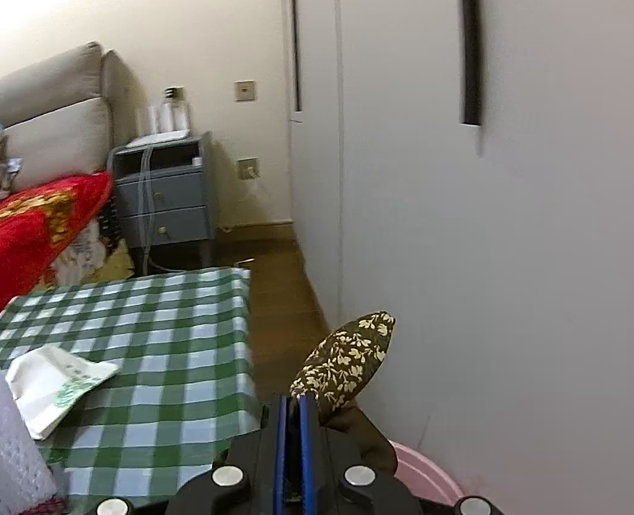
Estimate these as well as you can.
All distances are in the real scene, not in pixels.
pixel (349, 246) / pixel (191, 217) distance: 29.4in
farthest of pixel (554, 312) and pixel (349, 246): pixel (349, 246)
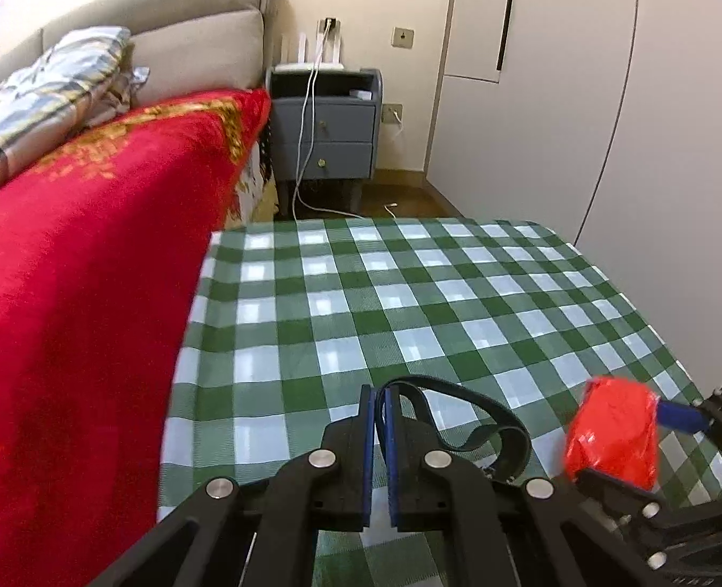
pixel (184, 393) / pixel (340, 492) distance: 6.4in
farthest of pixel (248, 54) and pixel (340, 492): pixel (248, 54)
